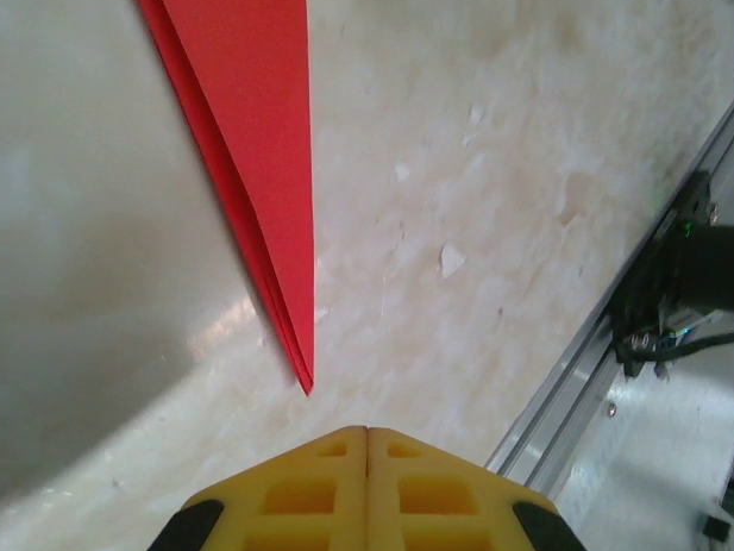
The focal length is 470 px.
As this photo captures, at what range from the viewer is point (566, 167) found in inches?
9.33

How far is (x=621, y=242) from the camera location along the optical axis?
0.986ft

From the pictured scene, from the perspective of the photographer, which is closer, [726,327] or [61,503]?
[61,503]

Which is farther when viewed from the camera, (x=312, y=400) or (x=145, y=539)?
(x=312, y=400)

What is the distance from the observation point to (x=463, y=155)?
17.9 cm

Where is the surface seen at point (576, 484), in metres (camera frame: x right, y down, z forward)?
(0.133, 0.133, 0.294)

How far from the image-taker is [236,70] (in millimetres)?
111

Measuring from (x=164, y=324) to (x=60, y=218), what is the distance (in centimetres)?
3.1

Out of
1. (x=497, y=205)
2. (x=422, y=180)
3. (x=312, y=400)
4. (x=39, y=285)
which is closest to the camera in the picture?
(x=39, y=285)

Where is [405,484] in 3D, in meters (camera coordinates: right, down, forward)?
(0.006, 0.032, 0.070)

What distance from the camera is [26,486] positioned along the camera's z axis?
0.09 meters

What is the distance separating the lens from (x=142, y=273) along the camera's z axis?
0.10 meters

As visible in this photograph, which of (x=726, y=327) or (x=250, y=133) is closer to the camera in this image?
(x=250, y=133)

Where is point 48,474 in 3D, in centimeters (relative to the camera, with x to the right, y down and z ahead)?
(-6.7, 4.1, 9.6)

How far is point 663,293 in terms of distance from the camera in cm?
32.5

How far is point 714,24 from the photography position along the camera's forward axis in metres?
0.39

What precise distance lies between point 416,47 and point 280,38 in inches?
2.19

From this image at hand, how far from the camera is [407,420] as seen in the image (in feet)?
0.57

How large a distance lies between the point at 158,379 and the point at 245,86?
0.07m

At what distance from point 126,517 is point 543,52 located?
231 mm

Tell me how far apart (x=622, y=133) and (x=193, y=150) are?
0.27 meters

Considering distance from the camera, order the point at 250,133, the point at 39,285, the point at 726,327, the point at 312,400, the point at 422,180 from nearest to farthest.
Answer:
the point at 39,285 → the point at 250,133 → the point at 312,400 → the point at 422,180 → the point at 726,327

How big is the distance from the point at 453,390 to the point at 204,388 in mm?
109
